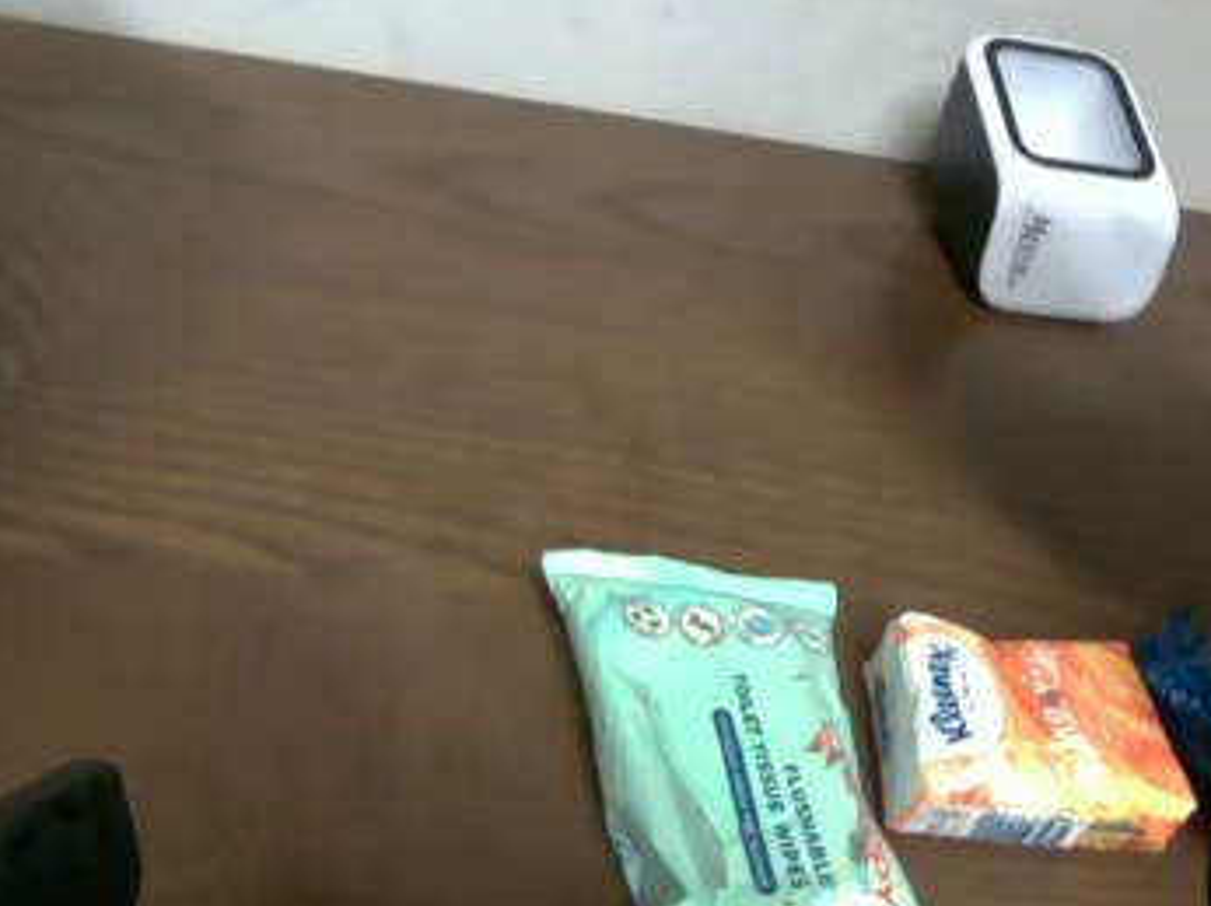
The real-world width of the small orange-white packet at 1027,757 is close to 2.0 inches.
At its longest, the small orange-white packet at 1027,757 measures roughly 2.9 inches.
